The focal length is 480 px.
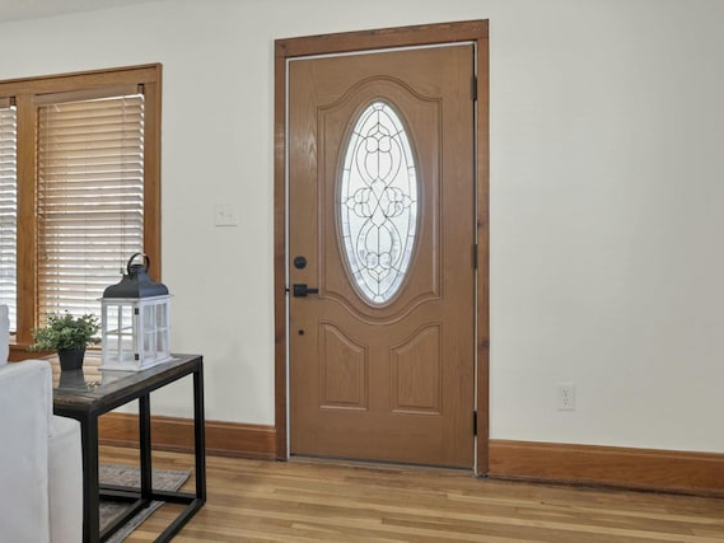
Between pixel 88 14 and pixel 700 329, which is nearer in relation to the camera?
pixel 700 329

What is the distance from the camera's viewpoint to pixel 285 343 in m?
2.60

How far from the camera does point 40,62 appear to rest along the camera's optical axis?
2932 mm

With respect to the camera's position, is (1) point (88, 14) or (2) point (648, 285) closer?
(2) point (648, 285)

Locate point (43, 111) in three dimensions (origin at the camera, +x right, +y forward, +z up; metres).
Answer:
(-1.94, 2.96, 0.98)

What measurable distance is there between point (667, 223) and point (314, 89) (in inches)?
73.3

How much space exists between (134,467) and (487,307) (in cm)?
200

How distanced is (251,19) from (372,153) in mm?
1003

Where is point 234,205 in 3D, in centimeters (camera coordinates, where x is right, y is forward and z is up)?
(-70, 265, 36)

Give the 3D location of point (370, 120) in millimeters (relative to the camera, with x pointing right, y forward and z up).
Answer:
(48, 2511, 791)

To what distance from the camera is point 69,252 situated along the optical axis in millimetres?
2945

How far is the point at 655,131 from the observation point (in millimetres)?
2218

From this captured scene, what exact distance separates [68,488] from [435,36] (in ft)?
7.90

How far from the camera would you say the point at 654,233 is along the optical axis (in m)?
2.23

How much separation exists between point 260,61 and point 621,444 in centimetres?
268

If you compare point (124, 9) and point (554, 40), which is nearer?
point (554, 40)

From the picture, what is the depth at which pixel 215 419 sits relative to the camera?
2.69m

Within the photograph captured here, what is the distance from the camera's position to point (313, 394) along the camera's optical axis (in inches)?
102

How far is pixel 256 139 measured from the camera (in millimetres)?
2624

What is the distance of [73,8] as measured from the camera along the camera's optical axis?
9.22 feet

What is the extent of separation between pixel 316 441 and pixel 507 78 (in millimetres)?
2107
